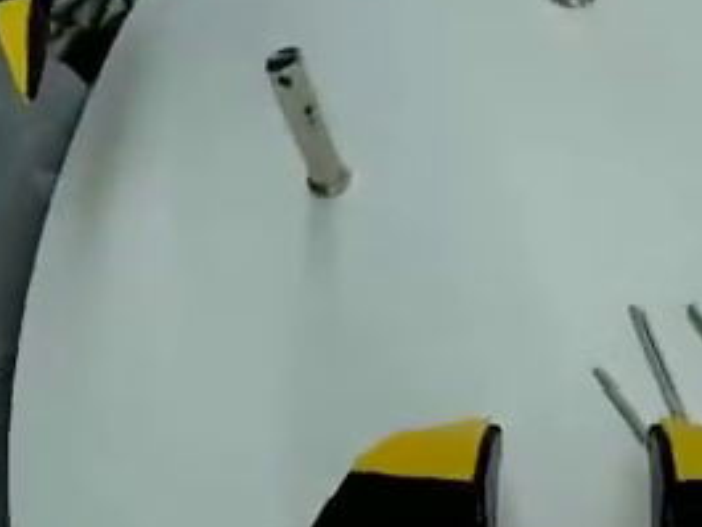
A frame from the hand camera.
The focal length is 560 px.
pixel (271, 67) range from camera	0.178 m
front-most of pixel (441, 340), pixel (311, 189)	Pixel (441, 340)
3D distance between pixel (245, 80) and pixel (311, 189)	0.097 m
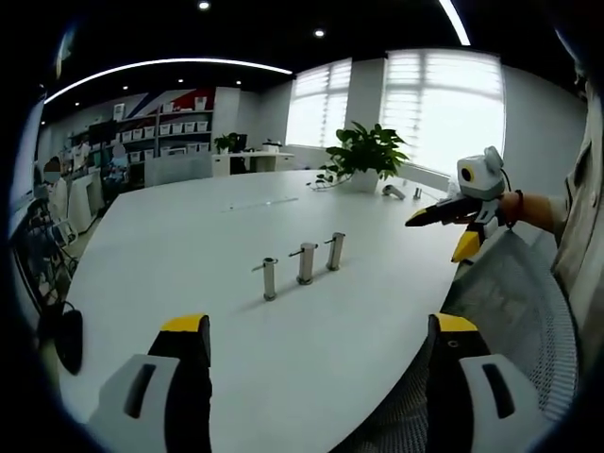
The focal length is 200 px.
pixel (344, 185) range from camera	1.085 m
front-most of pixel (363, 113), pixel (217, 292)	Pixel (217, 292)
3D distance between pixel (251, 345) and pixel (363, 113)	3.145 m
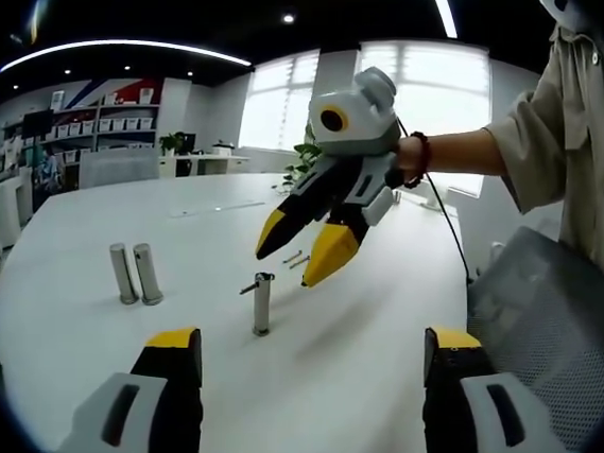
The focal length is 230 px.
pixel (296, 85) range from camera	3.104 m
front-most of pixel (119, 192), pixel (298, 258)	Pixel (298, 258)
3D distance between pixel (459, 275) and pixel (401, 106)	2.485 m
